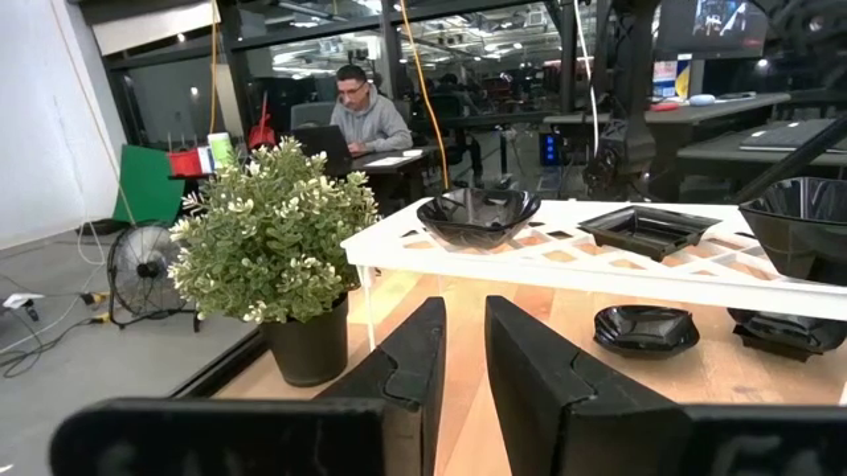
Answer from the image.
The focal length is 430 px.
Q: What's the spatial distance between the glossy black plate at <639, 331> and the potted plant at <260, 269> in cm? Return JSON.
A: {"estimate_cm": 33.1}
